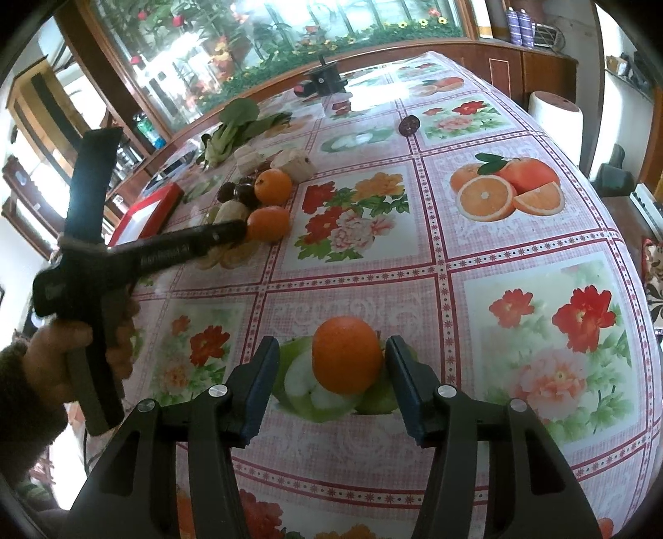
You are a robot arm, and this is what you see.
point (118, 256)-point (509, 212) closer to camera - point (118, 256)
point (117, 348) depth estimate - 0.127m
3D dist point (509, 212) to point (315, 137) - 0.256m
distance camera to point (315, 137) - 0.298m
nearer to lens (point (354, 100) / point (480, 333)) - point (480, 333)
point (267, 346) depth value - 0.103m
